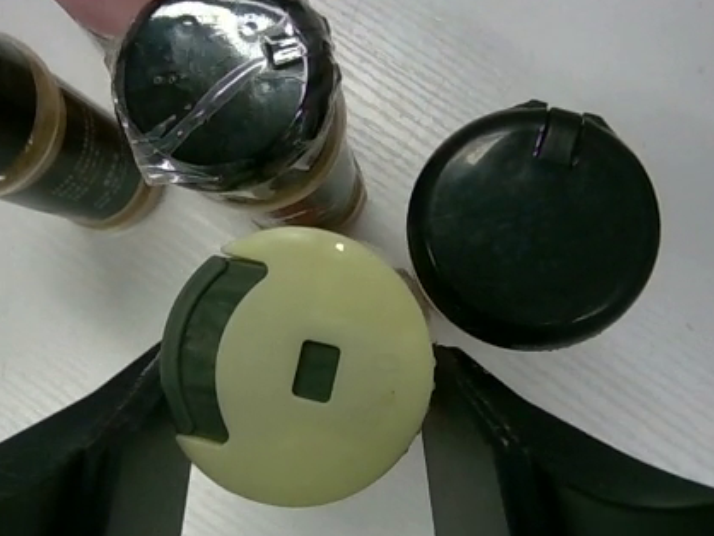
The spot at pixel (154, 282) sits 0.222 m from the camera.
The spot at pixel (569, 183) sits 0.110 m from the camera.
Of the spot at pixel (347, 57) and the spot at pixel (280, 398), the more remote from the camera is the spot at pixel (347, 57).
In the real scene, the spot at pixel (453, 384) and the spot at pixel (569, 183) are separated by 0.038 m, point to point.
The z-distance from the camera to the spot at pixel (453, 384) is 0.116 m.
The camera depth at the spot at pixel (99, 395) is 0.106 m.
The depth of the spot at pixel (441, 180) is 0.113 m.
